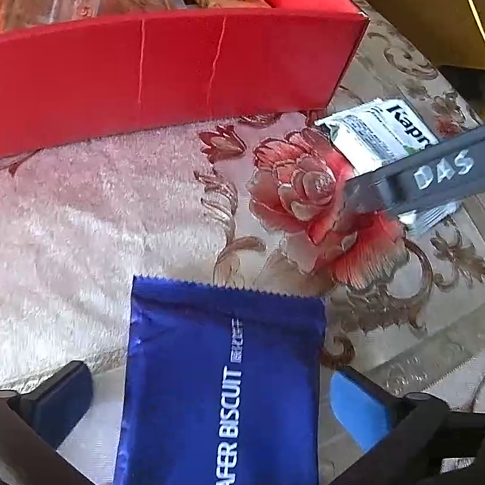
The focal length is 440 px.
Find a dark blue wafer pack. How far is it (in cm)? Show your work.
Position in the image: (222, 366)
Edges: (125, 391), (318, 409)
Span in the image = √((318 - 125)² + (409 - 391)²) = 194 px
Actual span ≈ 6.6 cm
Depth = focal length × actual span / span in the image = 440 × 6.6 / 194 = 15.0 cm
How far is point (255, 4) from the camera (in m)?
0.24
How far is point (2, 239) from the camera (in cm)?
17.4
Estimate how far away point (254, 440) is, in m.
0.14
